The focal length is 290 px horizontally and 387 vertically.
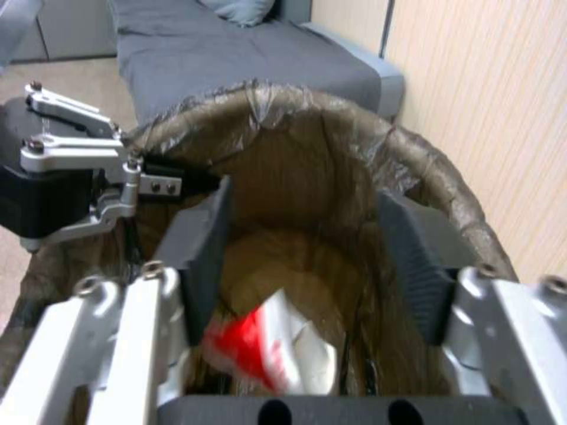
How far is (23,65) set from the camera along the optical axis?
63.84 inches

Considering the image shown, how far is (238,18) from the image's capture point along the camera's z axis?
3.755 ft

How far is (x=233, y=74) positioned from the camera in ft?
2.511

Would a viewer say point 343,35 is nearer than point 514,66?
No

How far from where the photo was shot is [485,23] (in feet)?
2.382

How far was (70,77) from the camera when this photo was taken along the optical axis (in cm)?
156.0

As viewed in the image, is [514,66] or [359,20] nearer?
[514,66]

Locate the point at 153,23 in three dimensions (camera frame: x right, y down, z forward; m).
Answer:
(-0.481, -0.520, 1.052)

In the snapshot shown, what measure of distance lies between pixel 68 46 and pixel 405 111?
6.101 feet

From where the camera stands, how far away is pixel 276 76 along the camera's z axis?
77.1 cm

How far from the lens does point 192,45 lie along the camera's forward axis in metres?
0.911

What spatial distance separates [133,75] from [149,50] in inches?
6.54

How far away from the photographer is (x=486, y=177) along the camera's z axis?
2.615 ft

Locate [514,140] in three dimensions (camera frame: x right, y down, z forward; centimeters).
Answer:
(57.3, -13.9, 72.3)

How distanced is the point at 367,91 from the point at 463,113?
10.75 inches

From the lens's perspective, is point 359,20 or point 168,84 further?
point 359,20

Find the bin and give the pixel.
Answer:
(413, 154)

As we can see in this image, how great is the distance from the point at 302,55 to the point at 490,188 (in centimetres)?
61.3
